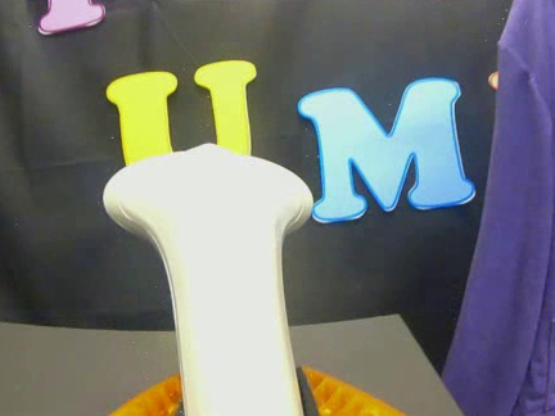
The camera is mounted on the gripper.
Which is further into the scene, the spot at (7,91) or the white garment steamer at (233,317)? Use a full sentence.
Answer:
Comparing the white garment steamer at (233,317) and the spot at (7,91), the more distant object is the spot at (7,91).
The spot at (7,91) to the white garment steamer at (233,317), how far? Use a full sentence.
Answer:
In the real scene, the spot at (7,91) and the white garment steamer at (233,317) are separated by 89.7 cm, point to point.
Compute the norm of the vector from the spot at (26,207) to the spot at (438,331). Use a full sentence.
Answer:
The distance from the spot at (26,207) to the spot at (438,331) is 97.2 cm.
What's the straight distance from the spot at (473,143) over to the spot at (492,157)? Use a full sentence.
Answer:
The 3D distance between the spot at (473,143) and the spot at (492,157) comes to 55.6 cm.
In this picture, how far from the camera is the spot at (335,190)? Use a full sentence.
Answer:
The spot at (335,190) is at a depth of 85.6 cm.
